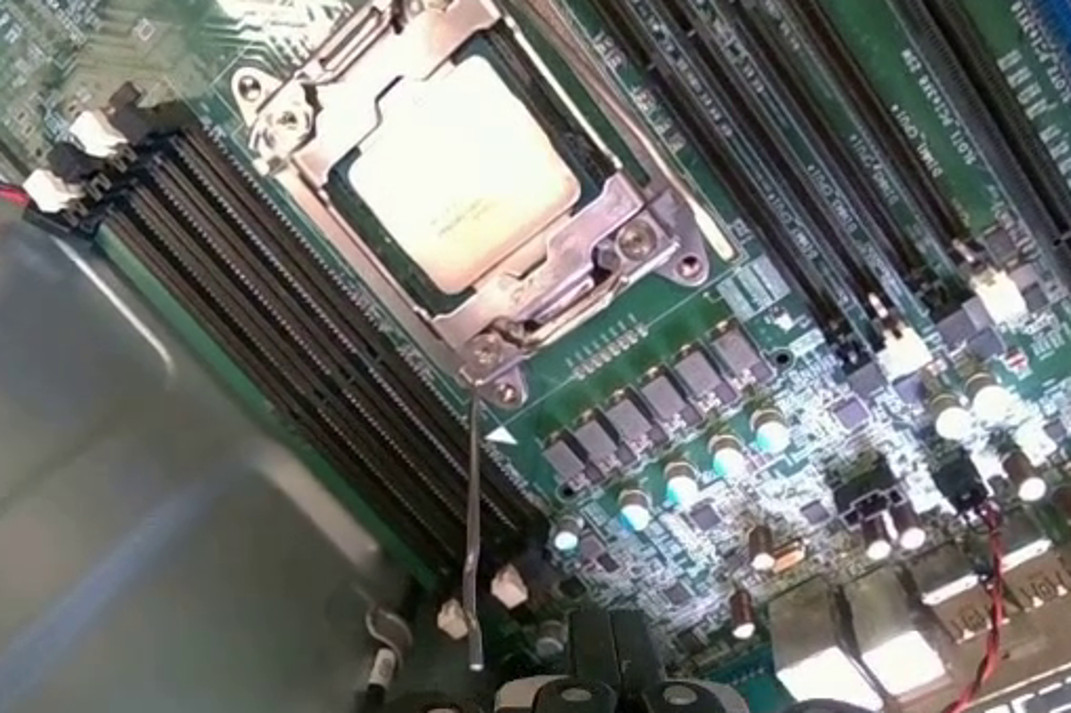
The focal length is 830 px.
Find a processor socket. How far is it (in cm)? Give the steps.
Location: (436, 141)
Edges: (354, 266), (594, 52)
Apparent size = sqrt((594 - 354)^2 + (266 - 52)^2) = 322 px
Physical size ≈ 7.7 cm
Distance = focal length * physical size / apparent size = 830 * 7.7 / 322 = 19.8 cm
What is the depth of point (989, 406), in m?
0.191
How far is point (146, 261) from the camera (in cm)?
21.4
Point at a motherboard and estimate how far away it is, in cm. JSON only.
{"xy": [787, 215], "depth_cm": 18.6}
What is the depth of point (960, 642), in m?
0.206
